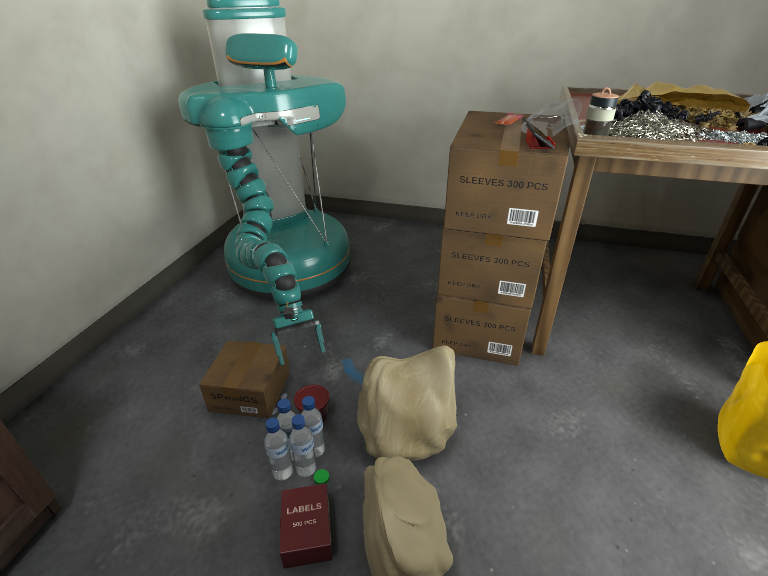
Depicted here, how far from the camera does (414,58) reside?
2039 millimetres

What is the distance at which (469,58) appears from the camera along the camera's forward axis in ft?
6.492

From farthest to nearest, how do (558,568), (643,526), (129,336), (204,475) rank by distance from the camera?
(129,336) → (204,475) → (643,526) → (558,568)

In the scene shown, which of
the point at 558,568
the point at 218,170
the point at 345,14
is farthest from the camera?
the point at 218,170

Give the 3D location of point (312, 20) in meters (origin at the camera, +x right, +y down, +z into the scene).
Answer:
(-0.333, -1.245, 2.068)

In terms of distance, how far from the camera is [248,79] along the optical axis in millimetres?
1643

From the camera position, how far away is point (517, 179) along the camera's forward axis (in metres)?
1.180

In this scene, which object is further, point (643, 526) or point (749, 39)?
point (749, 39)

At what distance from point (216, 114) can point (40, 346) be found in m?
0.930

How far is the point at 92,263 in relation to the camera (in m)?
1.555

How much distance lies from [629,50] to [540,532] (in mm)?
1831

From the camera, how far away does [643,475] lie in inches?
46.61

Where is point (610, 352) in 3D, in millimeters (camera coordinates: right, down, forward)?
(807, 230, 1583)

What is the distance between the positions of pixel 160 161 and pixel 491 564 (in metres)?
1.793

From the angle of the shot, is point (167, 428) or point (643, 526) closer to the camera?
point (643, 526)

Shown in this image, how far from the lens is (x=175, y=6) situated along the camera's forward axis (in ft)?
5.734

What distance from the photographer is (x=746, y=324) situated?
1651 mm

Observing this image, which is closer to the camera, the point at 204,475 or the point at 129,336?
the point at 204,475

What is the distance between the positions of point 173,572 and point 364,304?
1.085 meters

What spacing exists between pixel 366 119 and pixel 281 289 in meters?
1.339

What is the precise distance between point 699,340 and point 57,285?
2.237 m

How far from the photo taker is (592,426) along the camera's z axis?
4.320 ft

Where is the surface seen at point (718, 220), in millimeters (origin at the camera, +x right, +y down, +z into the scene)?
(1553, -313, 2063)
